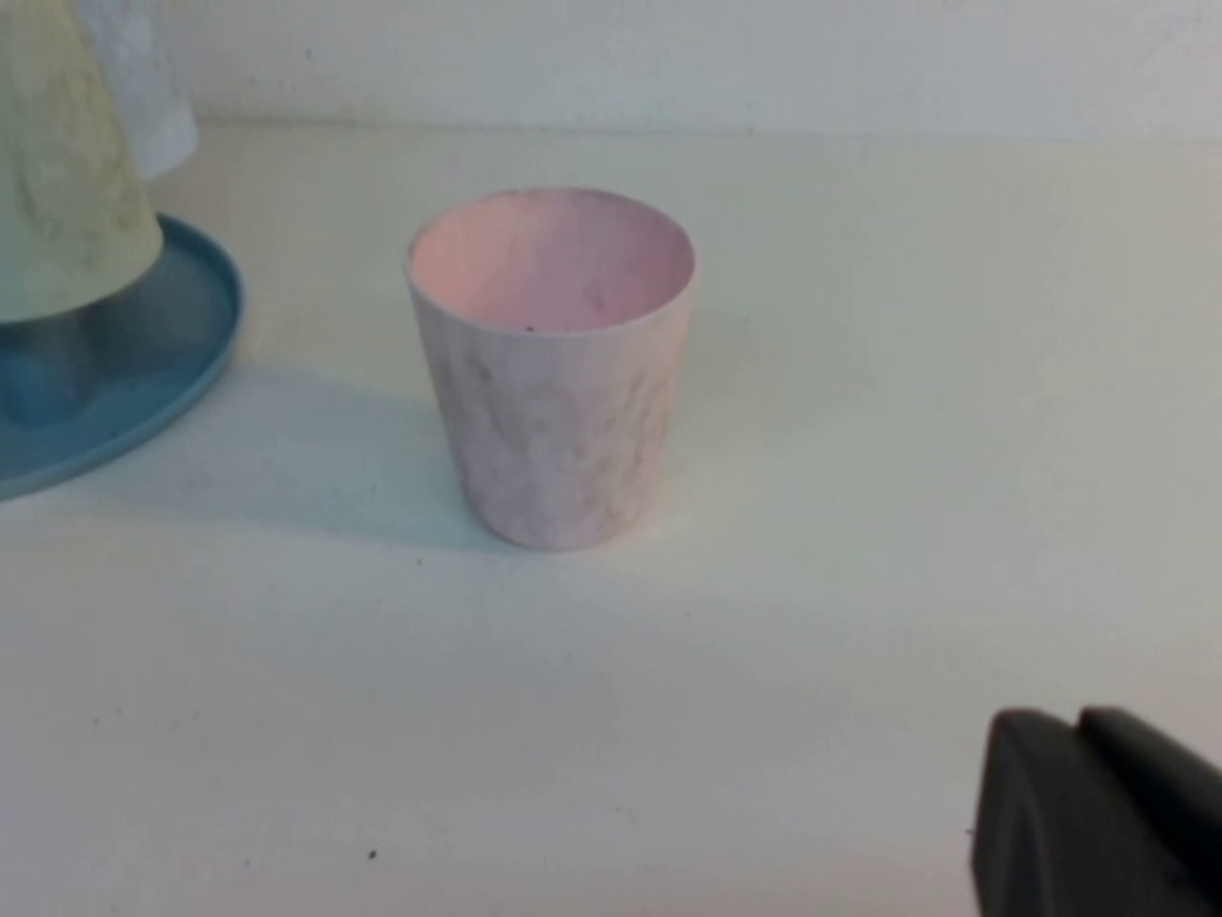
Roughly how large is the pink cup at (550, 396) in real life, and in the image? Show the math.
True size ≈ 11.0 cm
Endpoints: (550, 190), (550, 549)
Apparent size = 549 − 190 = 359 px
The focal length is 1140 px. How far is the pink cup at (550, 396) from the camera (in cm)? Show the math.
Depth = focal length × true size ÷ apparent size = 1140 × 11.0 ÷ 359 = 34.9 cm
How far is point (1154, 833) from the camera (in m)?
0.090
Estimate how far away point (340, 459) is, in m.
0.387
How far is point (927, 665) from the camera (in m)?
0.330
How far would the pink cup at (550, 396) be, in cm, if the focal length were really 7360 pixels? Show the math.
Depth = focal length × true size ÷ apparent size = 7360 × 11.0 ÷ 359 = 225.5 cm
